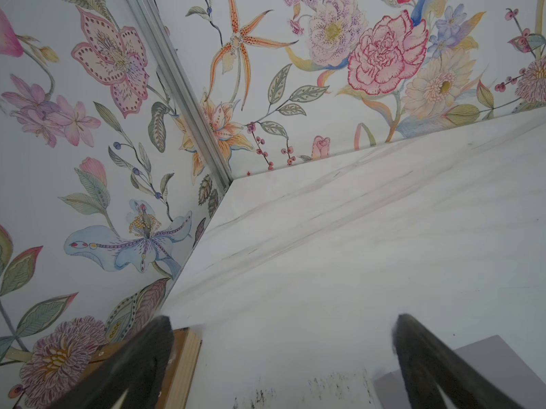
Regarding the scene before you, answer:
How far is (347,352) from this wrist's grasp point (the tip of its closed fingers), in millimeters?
155

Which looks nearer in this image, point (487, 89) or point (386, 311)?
point (386, 311)

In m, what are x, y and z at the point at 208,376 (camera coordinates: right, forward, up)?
(-0.066, 0.244, -0.166)

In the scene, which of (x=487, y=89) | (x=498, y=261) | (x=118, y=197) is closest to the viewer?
(x=498, y=261)

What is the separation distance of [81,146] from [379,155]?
0.52 meters

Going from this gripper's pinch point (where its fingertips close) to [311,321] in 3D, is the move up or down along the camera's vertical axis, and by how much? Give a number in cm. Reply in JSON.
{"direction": "down", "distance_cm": 7.0}

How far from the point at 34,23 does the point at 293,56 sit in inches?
15.92

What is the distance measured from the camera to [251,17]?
0.46 m

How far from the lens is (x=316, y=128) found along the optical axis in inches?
21.73

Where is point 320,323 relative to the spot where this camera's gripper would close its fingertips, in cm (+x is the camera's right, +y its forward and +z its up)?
(4.5, 14.6, -6.9)

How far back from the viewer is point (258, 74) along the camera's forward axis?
515 millimetres

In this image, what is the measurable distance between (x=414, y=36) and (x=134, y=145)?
1.856 feet

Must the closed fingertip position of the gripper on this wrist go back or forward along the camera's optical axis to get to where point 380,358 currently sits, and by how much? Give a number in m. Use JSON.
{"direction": "forward", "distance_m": 0.104}

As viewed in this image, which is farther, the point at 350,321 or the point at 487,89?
the point at 487,89

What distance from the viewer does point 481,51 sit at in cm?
41.8

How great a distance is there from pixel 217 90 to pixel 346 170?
0.35 metres

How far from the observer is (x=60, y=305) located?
0.31 m

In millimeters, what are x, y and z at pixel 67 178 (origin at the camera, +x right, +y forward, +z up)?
(-286, 336, 35)

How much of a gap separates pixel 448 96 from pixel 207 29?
1.740 feet

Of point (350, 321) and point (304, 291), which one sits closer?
point (350, 321)

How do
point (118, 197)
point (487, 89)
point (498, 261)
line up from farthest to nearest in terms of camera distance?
1. point (487, 89)
2. point (118, 197)
3. point (498, 261)

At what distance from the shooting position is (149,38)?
0.49 metres

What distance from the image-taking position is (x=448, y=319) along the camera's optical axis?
0.666 ft

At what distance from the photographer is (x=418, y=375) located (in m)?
0.08

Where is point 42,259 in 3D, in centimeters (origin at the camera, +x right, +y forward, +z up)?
(-28.4, 30.1, -6.4)

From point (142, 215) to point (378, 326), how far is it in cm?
41.2

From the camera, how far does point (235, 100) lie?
55.6 centimetres
